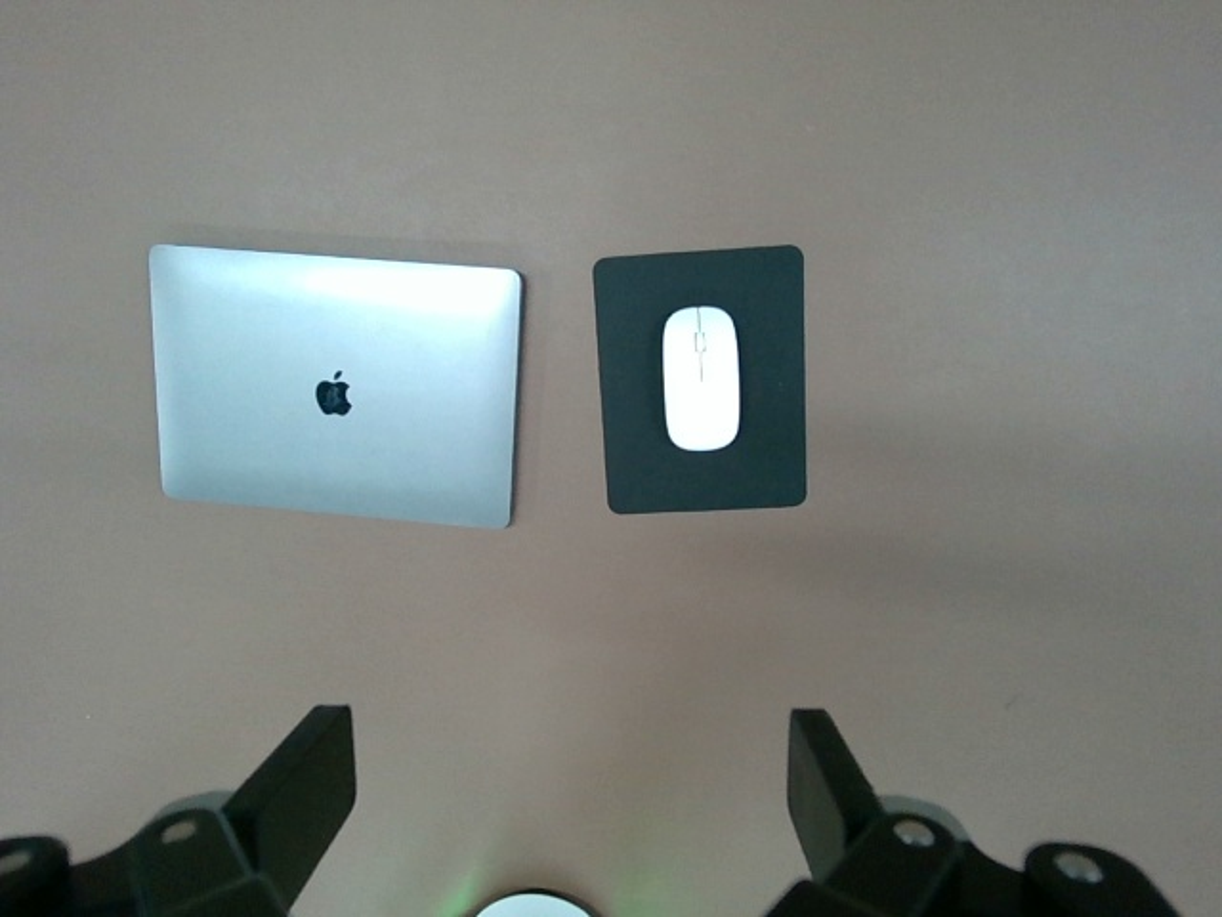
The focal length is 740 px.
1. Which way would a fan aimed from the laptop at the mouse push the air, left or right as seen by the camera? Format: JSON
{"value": "right"}
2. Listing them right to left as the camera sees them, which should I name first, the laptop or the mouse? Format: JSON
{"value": "the mouse"}
